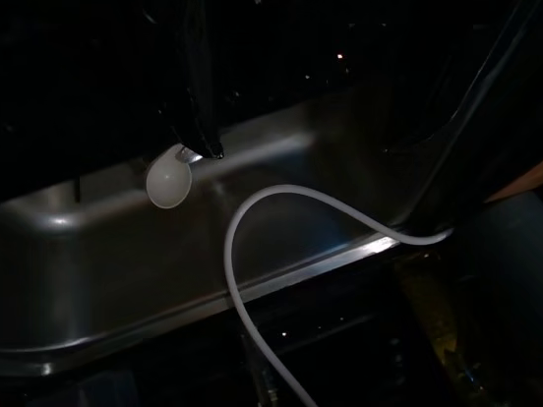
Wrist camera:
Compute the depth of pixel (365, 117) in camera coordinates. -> Around 50.6 cm
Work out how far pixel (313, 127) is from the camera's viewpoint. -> Around 56.9 cm
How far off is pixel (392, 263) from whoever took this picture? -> Around 57.5 cm
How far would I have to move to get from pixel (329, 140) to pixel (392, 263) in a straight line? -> Around 20.6 cm
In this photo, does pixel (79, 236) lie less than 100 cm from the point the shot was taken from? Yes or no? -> Yes
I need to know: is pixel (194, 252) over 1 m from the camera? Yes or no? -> No
